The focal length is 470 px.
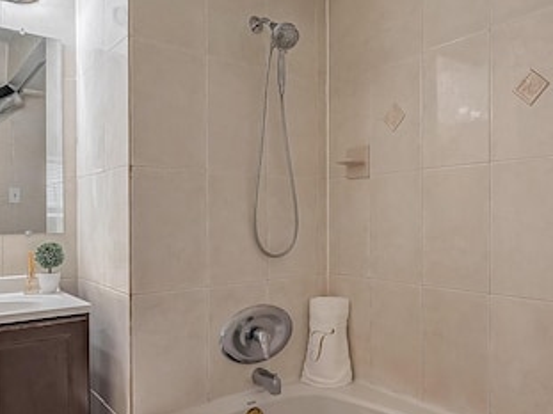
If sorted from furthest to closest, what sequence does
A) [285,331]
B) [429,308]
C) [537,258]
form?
[285,331]
[429,308]
[537,258]

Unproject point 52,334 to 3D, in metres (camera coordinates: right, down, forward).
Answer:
(-0.68, 0.40, 1.56)

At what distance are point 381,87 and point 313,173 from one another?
0.45 metres

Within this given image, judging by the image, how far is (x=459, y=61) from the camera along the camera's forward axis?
144 cm

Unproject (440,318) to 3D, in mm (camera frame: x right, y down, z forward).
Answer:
(550, 370, 1508)

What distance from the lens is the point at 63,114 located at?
2026 millimetres

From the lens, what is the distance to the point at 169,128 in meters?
1.60

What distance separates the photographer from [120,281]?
5.26 ft

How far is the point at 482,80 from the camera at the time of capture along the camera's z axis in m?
1.37

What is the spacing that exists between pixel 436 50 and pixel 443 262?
2.31ft

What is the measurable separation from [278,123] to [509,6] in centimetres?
91

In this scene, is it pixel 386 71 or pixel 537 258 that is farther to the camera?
pixel 386 71

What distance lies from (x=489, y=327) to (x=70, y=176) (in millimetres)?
1696

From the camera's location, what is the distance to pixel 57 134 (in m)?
2.02

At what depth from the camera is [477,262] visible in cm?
139

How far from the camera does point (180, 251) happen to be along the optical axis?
1.62m

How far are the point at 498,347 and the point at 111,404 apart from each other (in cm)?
129

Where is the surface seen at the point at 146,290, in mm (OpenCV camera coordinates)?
(-400, 265, 1557)

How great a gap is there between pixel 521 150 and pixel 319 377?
3.65 feet

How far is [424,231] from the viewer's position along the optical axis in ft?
5.11

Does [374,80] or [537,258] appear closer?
[537,258]

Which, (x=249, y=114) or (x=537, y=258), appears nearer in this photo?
(x=537, y=258)

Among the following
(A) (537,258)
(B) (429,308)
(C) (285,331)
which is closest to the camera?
(A) (537,258)
